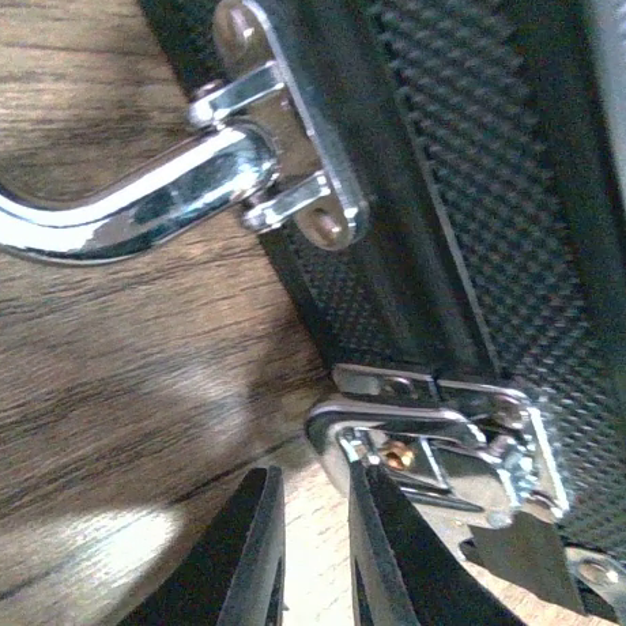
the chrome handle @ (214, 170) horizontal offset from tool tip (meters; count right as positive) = -0.013
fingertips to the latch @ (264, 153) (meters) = 0.061
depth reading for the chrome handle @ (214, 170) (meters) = 0.066
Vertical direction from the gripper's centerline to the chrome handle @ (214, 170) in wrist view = up
